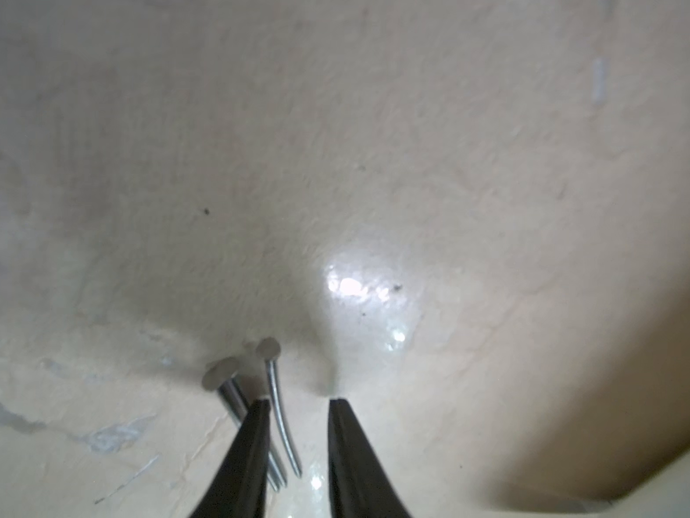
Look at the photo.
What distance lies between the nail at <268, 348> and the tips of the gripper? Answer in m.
0.027
